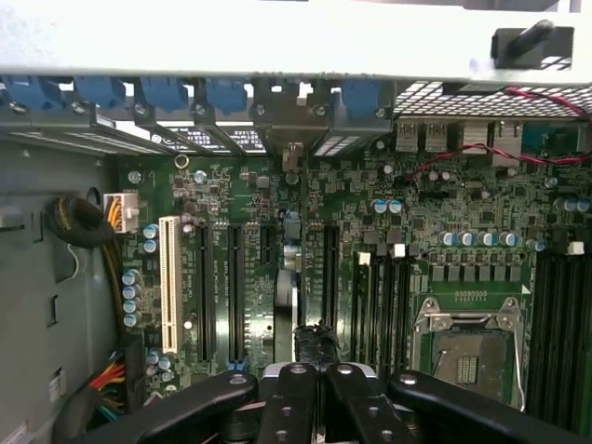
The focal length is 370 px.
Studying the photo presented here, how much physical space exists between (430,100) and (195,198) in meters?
0.148

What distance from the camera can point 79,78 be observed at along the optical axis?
0.359ft

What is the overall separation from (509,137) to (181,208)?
20.1cm

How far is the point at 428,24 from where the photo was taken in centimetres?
8.4

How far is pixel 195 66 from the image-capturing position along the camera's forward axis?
8.4 centimetres

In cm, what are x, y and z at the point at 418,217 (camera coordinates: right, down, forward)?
(8.0, -0.3, 23.9)

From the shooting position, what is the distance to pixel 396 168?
235 millimetres

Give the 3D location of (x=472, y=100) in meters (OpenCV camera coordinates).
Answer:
(0.081, -0.056, 0.168)

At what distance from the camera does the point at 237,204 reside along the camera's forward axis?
23.6 centimetres

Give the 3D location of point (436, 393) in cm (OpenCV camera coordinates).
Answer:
(3.6, 4.4, 9.2)

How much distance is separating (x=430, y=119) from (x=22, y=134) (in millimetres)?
194

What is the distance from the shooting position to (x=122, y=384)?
218 millimetres

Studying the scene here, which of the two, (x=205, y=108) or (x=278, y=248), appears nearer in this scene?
(x=205, y=108)

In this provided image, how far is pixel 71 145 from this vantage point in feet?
0.564

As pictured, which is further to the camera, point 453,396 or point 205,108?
point 205,108

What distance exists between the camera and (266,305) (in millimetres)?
241

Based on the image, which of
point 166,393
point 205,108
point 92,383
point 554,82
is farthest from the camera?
point 166,393

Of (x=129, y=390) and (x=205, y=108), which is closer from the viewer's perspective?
(x=205, y=108)

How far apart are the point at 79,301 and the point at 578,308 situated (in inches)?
12.46

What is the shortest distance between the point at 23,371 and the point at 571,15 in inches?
9.05

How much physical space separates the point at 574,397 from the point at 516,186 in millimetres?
154

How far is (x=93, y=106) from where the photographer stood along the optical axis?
12.5 centimetres

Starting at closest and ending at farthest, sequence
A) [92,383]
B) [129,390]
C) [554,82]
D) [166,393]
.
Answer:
1. [554,82]
2. [92,383]
3. [129,390]
4. [166,393]
